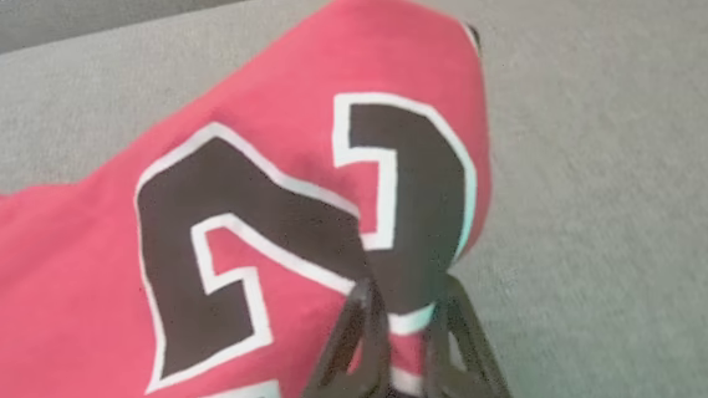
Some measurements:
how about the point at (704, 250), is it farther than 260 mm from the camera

No.

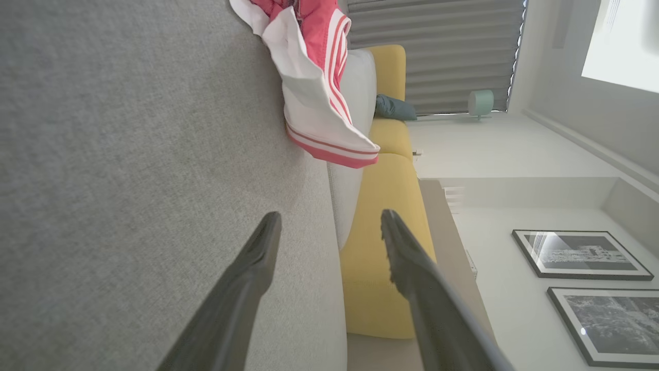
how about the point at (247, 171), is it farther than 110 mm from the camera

Yes.

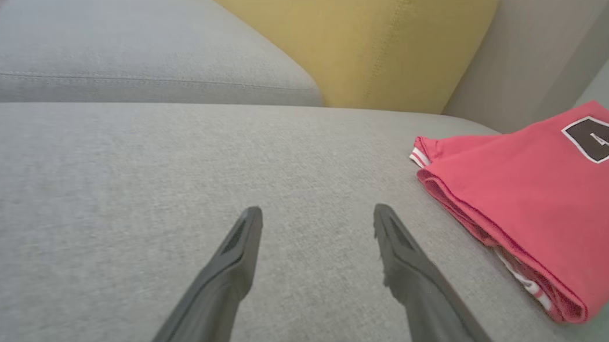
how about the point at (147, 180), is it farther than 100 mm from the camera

Yes.

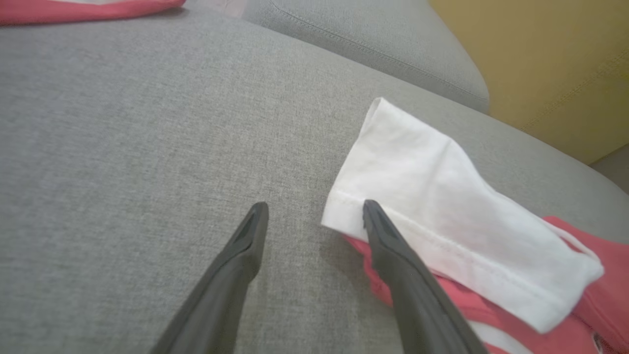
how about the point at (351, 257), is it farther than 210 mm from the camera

No.

